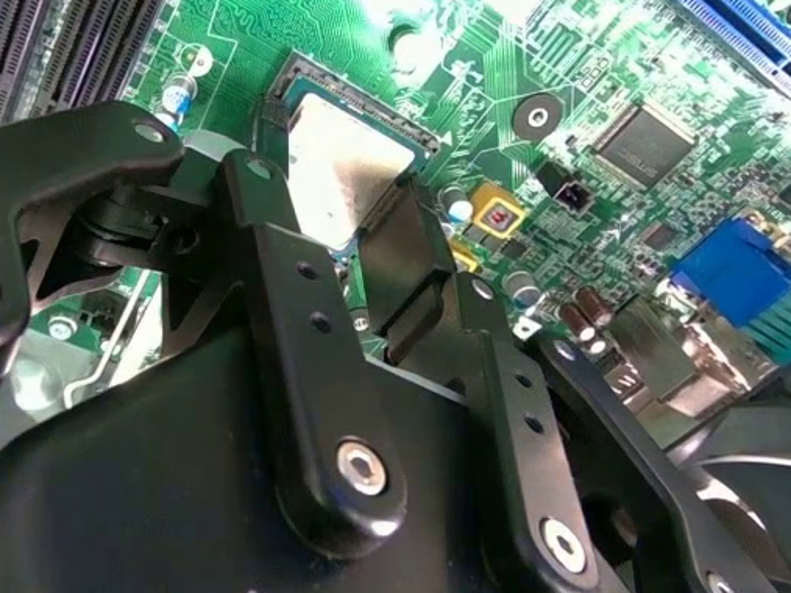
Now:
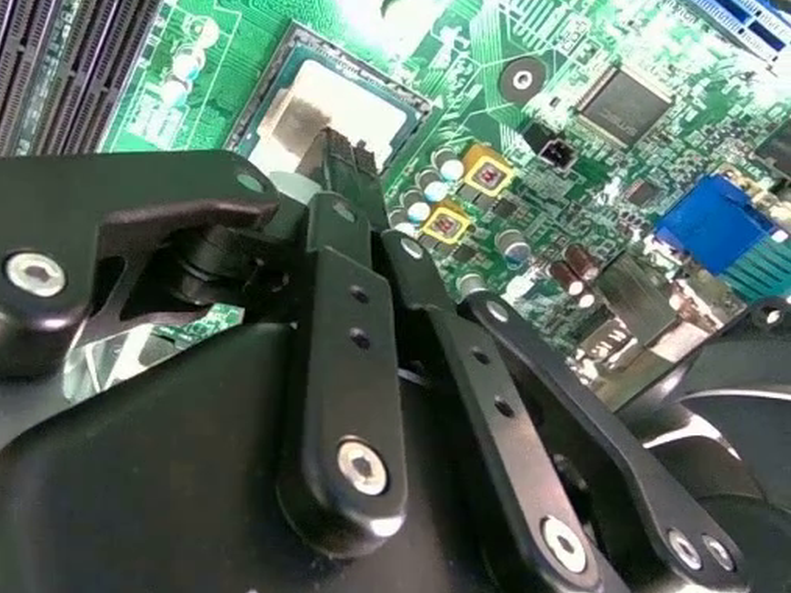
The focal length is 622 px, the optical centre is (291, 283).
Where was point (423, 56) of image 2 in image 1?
[433, 91]
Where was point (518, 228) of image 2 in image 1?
[527, 270]
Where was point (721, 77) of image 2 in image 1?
[748, 118]
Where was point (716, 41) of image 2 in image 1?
[745, 80]
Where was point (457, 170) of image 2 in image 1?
[466, 211]
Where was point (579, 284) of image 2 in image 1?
[591, 330]
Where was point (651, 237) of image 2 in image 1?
[667, 281]
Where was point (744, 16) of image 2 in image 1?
[779, 57]
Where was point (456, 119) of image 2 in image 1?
[466, 156]
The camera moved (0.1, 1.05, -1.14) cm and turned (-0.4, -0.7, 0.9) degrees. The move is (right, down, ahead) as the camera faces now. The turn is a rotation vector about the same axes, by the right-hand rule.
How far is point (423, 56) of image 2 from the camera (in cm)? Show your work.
Match in image 1: (433, 91)
Lens distortion: small
With the camera's turn undone = (433, 91) rotated by (0.4, 0.7, -0.9) degrees = (438, 83)
Parallax in y = 83 - 56 = 27 px
Pixels from centre = 83 - 283 = -200 px
Depth = (focal length * move down - pixels from centre * move ahead) / parallax = (622 * 1.05 - (-200) * (-1.14)) / 27 = (653.1 - 228) / 27 = 425.1 / 27 = 15.7 cm
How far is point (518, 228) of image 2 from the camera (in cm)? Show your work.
Match in image 1: (527, 270)
Lens distortion: small
With the camera's turn undone = (527, 270) rotated by (0.4, 0.7, -0.9) degrees = (536, 262)
Parallax in y = 262 - 228 = 34 px
Pixels from centre = 262 - 283 = -21 px
Depth = (focal length * move down - pixels from centre * move ahead) / parallax = (622 * 1.05 - (-21) * (-1.14)) / 34 = (653.1 - 23.94) / 34 = 629.16 / 34 = 18.5 cm
